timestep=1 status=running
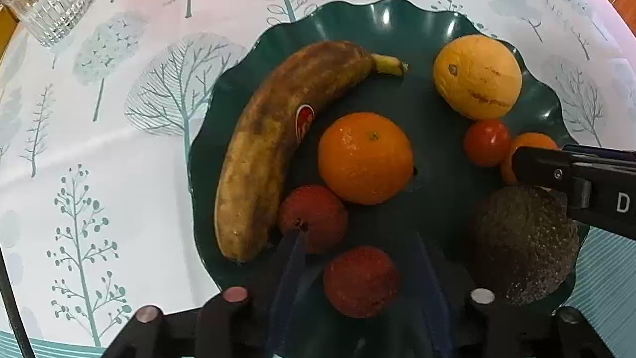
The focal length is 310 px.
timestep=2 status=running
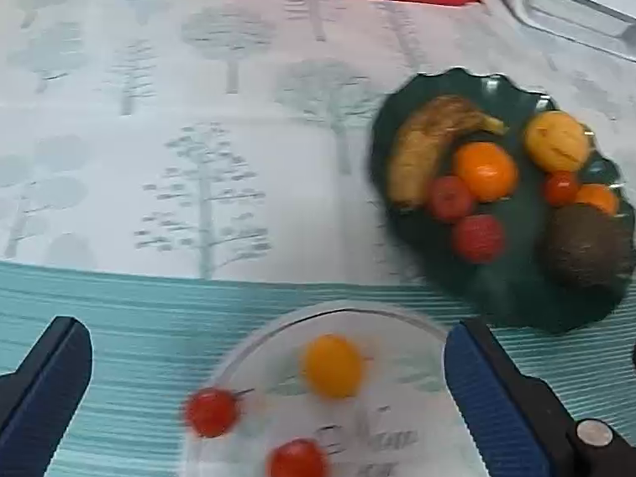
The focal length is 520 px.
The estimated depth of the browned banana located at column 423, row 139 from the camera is 14 in.
